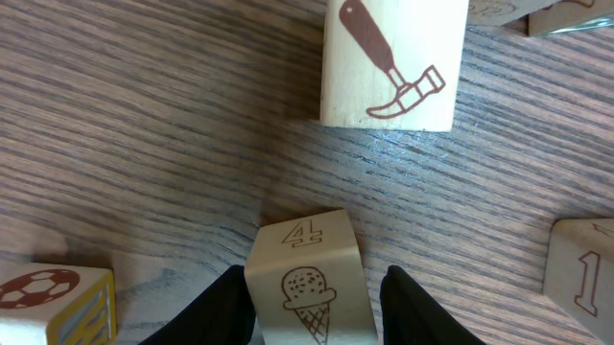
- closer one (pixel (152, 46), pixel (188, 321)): pixel (188, 321)
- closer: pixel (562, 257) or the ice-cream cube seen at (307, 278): the ice-cream cube seen at (307, 278)
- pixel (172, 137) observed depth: 4.0 inches
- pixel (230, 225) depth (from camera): 4.3 inches
